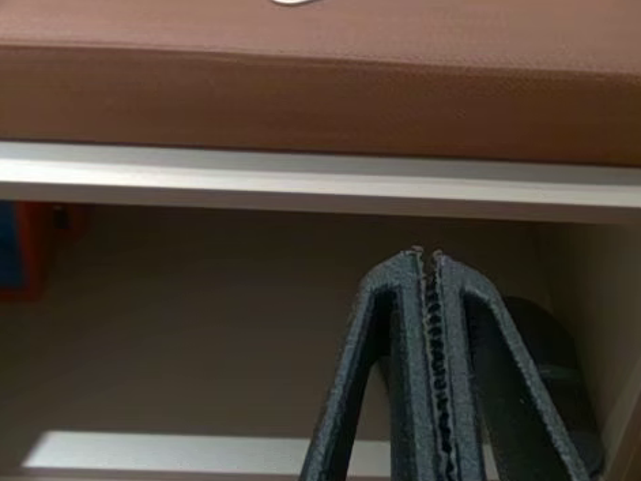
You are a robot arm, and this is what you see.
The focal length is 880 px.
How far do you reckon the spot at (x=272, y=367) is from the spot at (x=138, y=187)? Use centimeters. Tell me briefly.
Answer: The distance from the spot at (x=272, y=367) to the spot at (x=138, y=187) is 40.0 cm.
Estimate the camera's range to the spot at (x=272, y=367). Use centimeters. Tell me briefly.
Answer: Seen from the camera, the spot at (x=272, y=367) lies at a depth of 104.4 cm.
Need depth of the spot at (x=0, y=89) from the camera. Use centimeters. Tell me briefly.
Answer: The spot at (x=0, y=89) sits 71.6 cm from the camera.
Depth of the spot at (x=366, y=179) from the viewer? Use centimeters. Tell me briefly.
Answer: The spot at (x=366, y=179) appears at a camera distance of 71.8 cm.
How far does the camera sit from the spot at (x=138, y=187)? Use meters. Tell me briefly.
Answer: The depth of the spot at (x=138, y=187) is 0.705 m.
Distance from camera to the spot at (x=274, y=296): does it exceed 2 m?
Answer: no
